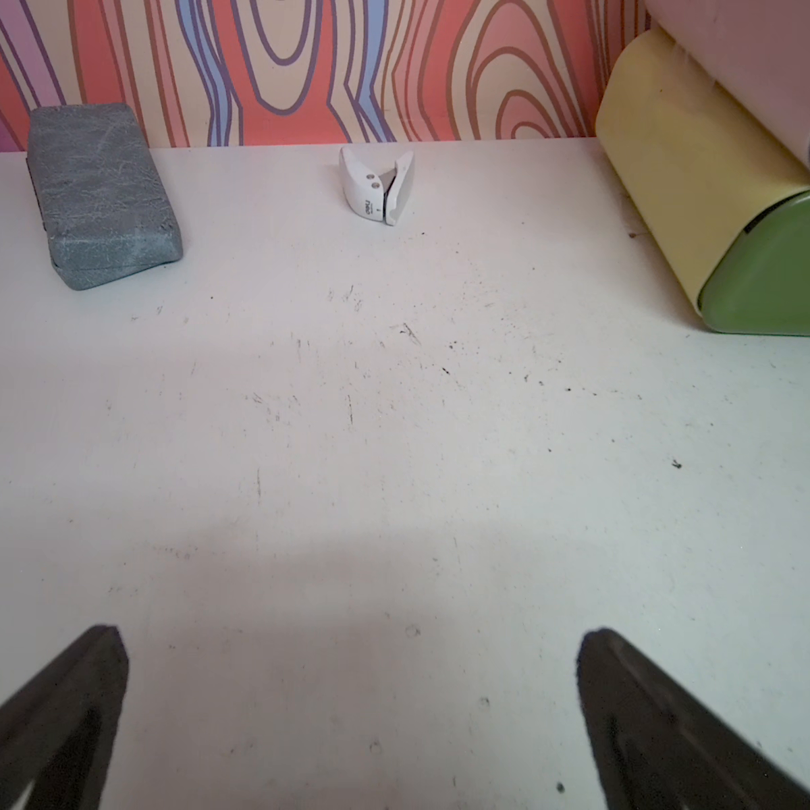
sideways offset of the white clip near [375, 183] from fingertips = right: 9mm
fingertip plane to the white clip near [375, 183] = 254mm
